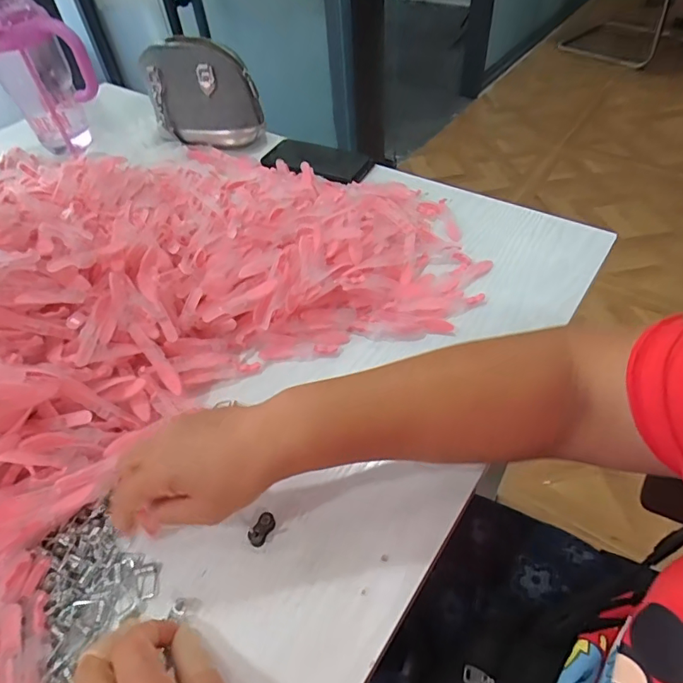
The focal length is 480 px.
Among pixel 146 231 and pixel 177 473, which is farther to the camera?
pixel 146 231

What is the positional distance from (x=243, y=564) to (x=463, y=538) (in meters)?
0.259

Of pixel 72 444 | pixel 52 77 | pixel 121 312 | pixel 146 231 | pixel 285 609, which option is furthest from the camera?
pixel 52 77

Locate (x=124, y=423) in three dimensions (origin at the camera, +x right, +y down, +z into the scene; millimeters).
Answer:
(-182, 69, 401)

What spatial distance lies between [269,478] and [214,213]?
0.342m

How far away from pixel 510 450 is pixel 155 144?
749 mm

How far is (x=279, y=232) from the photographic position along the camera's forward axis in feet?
1.728

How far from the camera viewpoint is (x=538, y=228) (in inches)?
23.92

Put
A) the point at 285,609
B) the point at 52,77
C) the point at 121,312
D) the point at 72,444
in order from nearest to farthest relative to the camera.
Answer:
the point at 285,609
the point at 72,444
the point at 121,312
the point at 52,77

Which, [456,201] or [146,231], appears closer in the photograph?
[146,231]

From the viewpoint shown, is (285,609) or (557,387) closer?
(557,387)

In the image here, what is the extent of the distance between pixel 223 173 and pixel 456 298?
424mm

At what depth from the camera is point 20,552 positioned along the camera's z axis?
12.63 inches

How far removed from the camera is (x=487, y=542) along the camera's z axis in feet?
1.630

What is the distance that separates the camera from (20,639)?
0.977 feet

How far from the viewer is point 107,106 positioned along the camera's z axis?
969 mm

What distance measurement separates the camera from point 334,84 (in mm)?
2008

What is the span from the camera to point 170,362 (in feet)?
1.426

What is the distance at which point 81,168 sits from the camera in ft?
1.969

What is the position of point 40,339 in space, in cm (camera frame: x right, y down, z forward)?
(-24.7, -0.2, 39.2)

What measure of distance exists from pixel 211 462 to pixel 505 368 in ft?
0.658

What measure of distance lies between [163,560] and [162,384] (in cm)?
14.8

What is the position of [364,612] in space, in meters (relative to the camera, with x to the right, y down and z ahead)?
(0.016, 0.184, 0.324)
